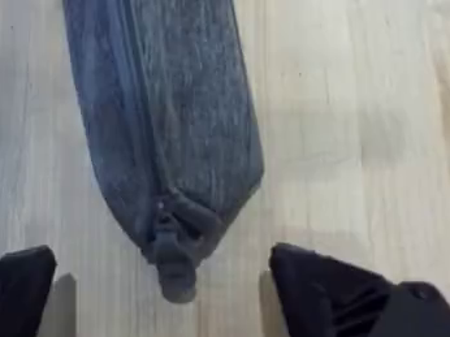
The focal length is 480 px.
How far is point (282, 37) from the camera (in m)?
0.273
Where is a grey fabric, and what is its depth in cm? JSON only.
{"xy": [155, 50], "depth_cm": 19.2}
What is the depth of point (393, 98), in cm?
26.3
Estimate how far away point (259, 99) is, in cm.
26.5
